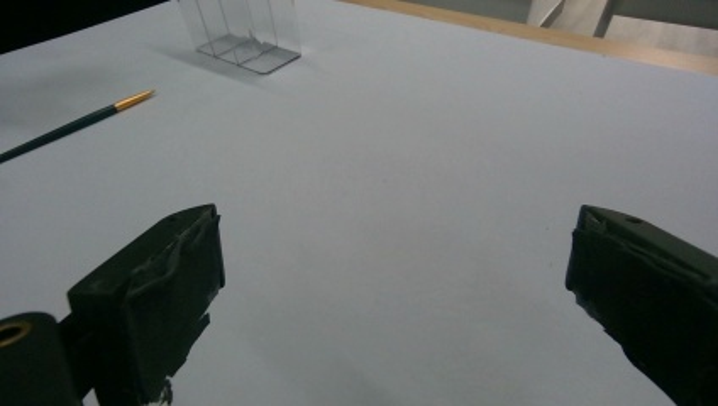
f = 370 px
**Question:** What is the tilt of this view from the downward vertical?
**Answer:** 44°

